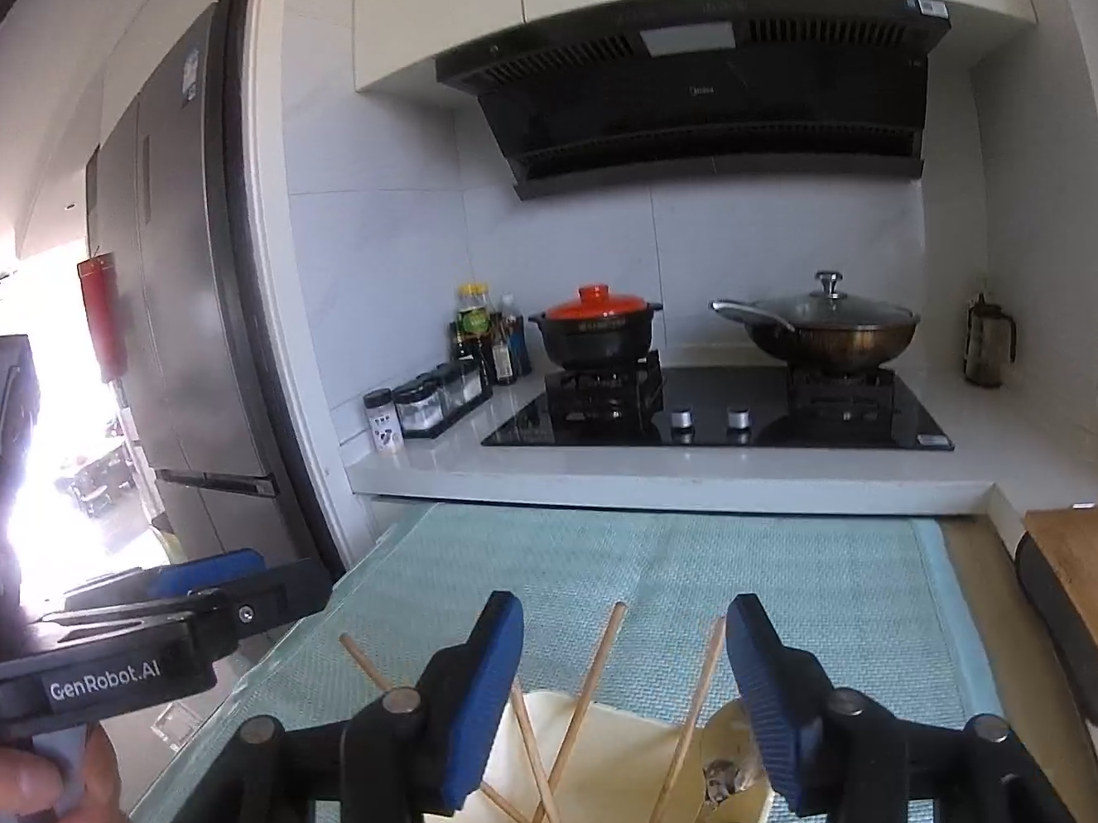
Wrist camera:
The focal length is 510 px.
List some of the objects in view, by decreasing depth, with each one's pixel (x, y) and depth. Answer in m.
- spice jar: [473, 314]; 1.100 m
- spice jar: [470, 368]; 1.044 m
- spice jar: [450, 377]; 0.966 m
- black gas stove: [641, 403]; 0.901 m
- spice jar: [417, 403]; 0.877 m
- black pot with orange lid: [602, 328]; 0.845 m
- spice jar: [379, 407]; 0.821 m

